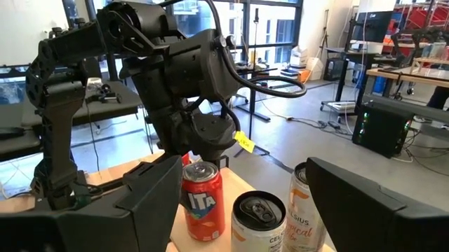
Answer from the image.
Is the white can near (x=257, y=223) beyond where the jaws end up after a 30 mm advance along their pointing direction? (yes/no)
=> yes
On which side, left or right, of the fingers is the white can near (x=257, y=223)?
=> right
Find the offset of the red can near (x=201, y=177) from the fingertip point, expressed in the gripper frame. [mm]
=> left 50 mm / down 127 mm / forward 180 mm
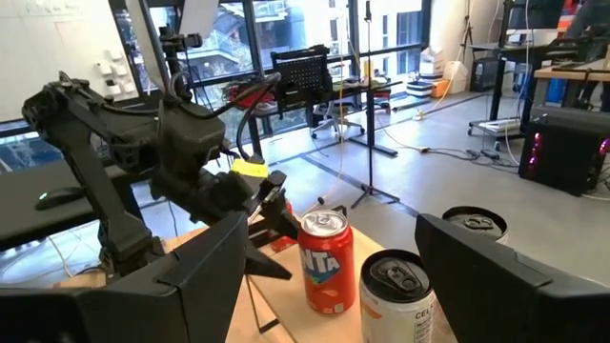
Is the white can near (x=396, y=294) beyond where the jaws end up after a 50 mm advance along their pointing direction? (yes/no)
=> yes
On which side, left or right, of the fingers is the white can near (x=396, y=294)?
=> right
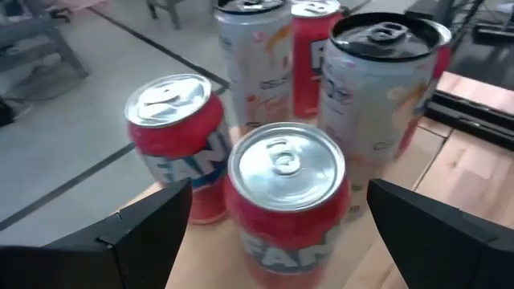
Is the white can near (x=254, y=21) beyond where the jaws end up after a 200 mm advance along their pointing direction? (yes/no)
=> no
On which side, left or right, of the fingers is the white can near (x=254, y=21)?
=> left
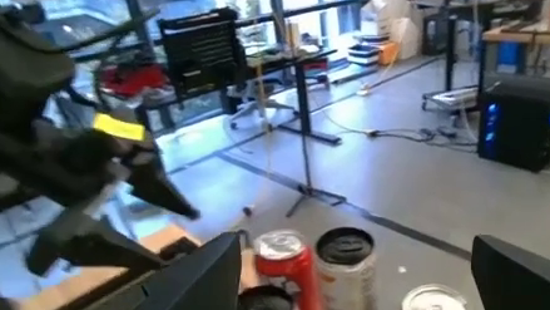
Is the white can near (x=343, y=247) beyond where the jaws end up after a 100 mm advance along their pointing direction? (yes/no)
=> yes
